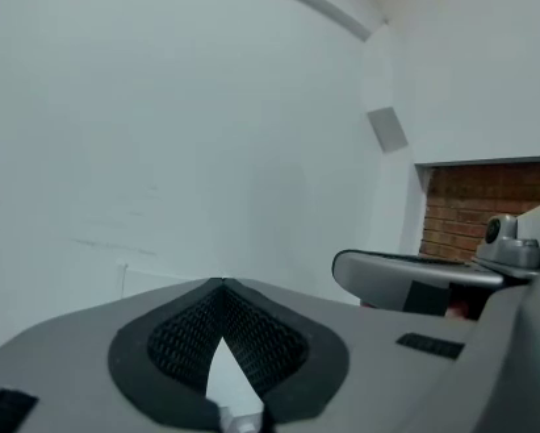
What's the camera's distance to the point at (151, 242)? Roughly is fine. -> Somewhere near 53 cm.
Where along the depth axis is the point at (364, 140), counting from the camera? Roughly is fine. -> Estimated at 89 cm.
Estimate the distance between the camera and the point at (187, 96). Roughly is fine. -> 50 cm or so.
